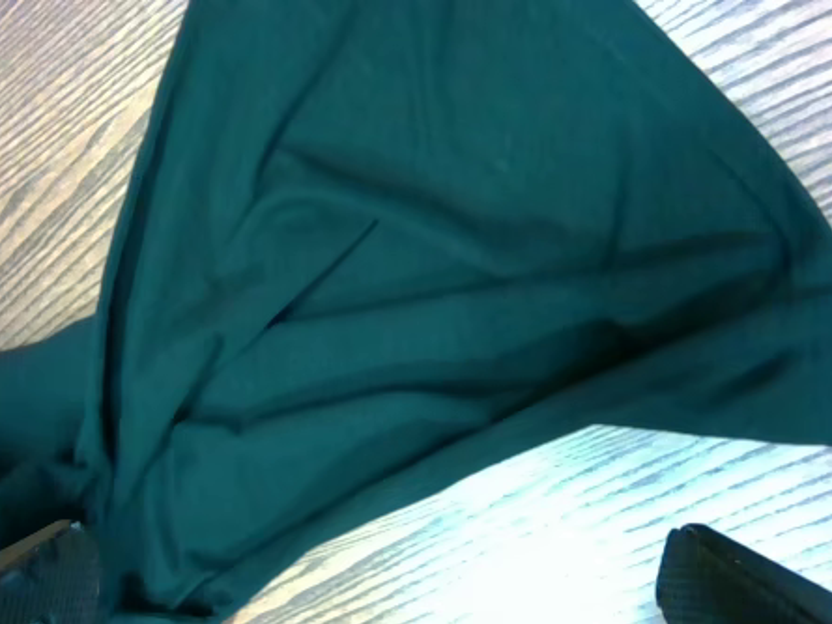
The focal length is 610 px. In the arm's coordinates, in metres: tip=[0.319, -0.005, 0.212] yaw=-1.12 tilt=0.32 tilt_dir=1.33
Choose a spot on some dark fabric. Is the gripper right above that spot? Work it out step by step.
Dark fabric: pixel (477, 245)
Spot straight below the gripper: (489, 311)
Error right in the image ≈ -0.008 m
Error up in the image ≈ 0.033 m
Image right, in the arm's axes = (cos(yaw), sin(yaw)) = (cos(-1.12), sin(-1.12)) = (0.436, -0.900)
Image up, in the arm's axes = (-sin(yaw), cos(yaw)) = (0.900, 0.436)
Move = error right × image right + error up × image up = -0.008 × (0.436, -0.900) + 0.033 × (0.900, 0.436) = (0.026, 0.022) m
New position = tip + move = (0.319, -0.005) + (0.026, 0.022) = (0.345, 0.017) m
Length of the move = √(0.026² + 0.022²) = 0.034 m
Lined up (within 0.02 m)? 0.034 ≥ 0.02, so no
